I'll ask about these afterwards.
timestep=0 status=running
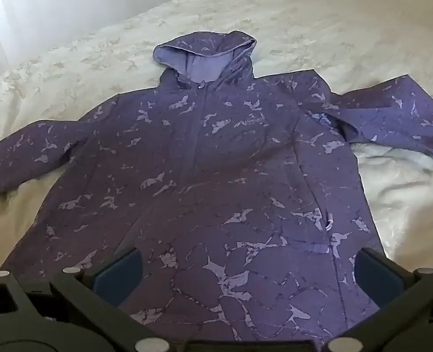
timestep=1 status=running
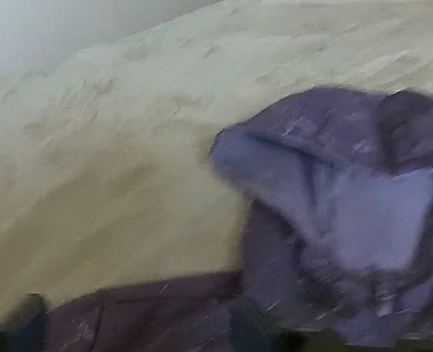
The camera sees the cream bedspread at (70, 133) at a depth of 48.9 cm.
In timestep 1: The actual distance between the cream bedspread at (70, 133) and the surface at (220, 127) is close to 16.1 cm.
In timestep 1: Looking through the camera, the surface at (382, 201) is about 31.7 cm away.
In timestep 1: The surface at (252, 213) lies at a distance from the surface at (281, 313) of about 9.0 cm.
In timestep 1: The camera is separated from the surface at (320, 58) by 57.0 cm.
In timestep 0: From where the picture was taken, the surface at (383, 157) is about 38.8 cm away.
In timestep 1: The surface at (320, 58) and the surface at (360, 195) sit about 29.4 cm from each other.
